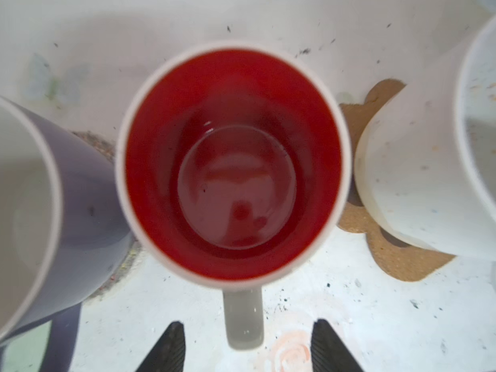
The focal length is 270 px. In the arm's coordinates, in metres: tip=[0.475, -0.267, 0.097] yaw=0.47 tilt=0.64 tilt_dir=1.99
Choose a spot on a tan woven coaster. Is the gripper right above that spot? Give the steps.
Tan woven coaster: pixel (407, 262)
Spot straight below the gripper: (243, 292)
Gap right in the picture ≈ 0.107 m
Gap up in the picture ≈ 0.016 m
Picture right, in the arm's axes = (cos(yaw), sin(yaw)) = (cos(0.47), sin(0.47)) = (0.892, 0.453)
Picture up, in the arm's axes = (-sin(yaw), cos(yaw)) = (-0.453, 0.892)
Move = gap right × picture right + gap up × picture up = 0.107 × (0.892, 0.453) + 0.016 × (-0.453, 0.892) = (0.088, 0.063) m
New position = tip + move = (0.475, -0.267) + (0.088, 0.063) = (0.563, -0.204) m
Length of the move = √(0.088² + 0.063²) = 0.108 m
Lined up (within 0.02 m)? 0.108 ≥ 0.02, so no
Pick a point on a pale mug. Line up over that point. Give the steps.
Pale mug: pixel (495, 136)
Spot straight below the gripper: (243, 292)
Gap right in the picture ≈ 0.147 m
Gap up in the picture ≈ 0.086 m
Picture right, in the arm's axes = (cos(yaw), sin(yaw)) = (cos(0.47), sin(0.47)) = (0.892, 0.453)
Picture up, in the arm's axes = (-sin(yaw), cos(yaw)) = (-0.453, 0.892)
Move = gap right × picture right + gap up × picture up = 0.147 × (0.892, 0.453) + 0.086 × (-0.453, 0.892) = (0.092, 0.143) m
New position = tip + move = (0.475, -0.267) + (0.092, 0.143) = (0.567, -0.124) m
Length of the move = √(0.092² + 0.143²) = 0.170 m
Already lined up (within 0.02 m)? 0.170 ≥ 0.02, so no
